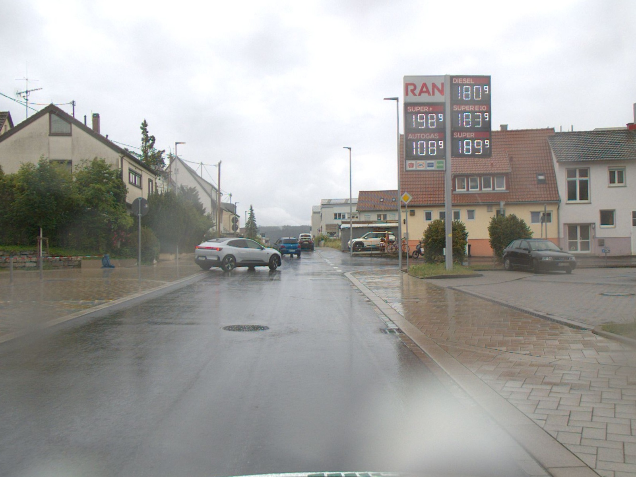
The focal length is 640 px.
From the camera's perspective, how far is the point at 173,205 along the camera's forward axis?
146 feet

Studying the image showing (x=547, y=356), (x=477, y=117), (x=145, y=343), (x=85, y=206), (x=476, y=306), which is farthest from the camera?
(x=85, y=206)

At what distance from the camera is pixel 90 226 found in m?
38.4

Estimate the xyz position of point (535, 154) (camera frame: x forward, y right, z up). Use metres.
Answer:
(50.31, 17.12, 6.30)

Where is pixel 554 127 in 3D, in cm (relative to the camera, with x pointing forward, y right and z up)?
(5144, 1902, 855)

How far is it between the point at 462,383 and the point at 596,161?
44.8m

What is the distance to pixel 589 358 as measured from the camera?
7914 mm

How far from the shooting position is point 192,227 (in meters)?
47.2

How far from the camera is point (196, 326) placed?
11177mm

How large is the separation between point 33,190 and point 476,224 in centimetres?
3062

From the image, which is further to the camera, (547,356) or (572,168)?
(572,168)

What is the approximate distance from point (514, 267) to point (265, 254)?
39.7 ft

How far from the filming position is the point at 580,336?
9.46 meters

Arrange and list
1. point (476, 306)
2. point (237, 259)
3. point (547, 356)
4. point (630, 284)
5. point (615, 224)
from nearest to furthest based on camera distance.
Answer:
point (547, 356) < point (476, 306) < point (630, 284) < point (237, 259) < point (615, 224)

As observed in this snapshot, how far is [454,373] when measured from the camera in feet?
24.2

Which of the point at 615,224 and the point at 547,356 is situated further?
the point at 615,224

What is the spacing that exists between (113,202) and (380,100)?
746 inches

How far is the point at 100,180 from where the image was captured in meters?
38.5

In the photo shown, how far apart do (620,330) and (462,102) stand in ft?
55.9

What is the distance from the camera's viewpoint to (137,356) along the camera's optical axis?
8.28 meters

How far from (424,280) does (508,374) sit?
54.4 ft

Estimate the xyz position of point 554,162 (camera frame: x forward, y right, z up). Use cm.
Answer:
(4932, 1828, 559)

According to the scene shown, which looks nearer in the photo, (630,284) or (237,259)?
(630,284)
